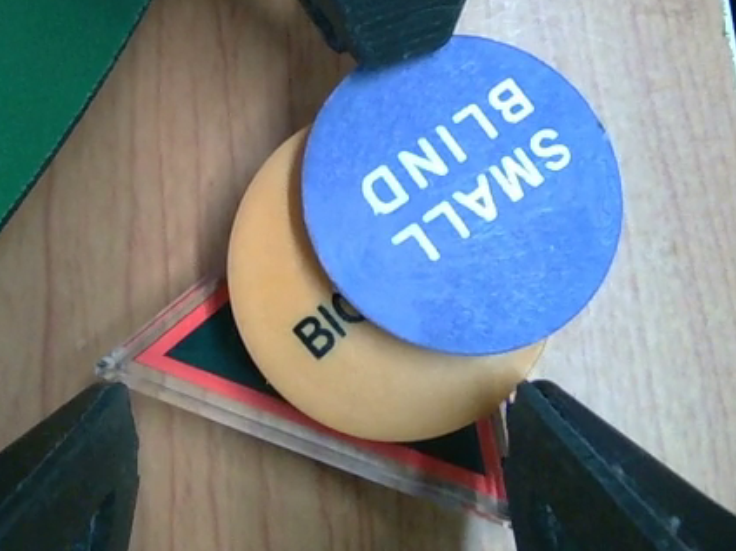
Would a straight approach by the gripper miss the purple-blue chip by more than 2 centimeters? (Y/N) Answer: Y
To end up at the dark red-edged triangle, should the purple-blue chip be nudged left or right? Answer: left
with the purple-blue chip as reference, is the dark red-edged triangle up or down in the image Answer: down
